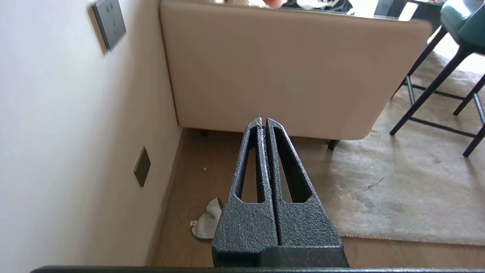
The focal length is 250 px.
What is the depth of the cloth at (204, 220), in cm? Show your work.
Real size ~ 15.8 cm
Opposite edges: (198, 239), (211, 199)
Apparent size = sqrt((211 - 198)**2 + (239 - 199)**2) = 42 px
Distance from the camera = focal length * real size / apparent size = 250 * 15.8 / 42 = 94.0 cm
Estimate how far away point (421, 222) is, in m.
1.017
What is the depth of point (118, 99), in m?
0.517
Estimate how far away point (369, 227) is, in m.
0.990
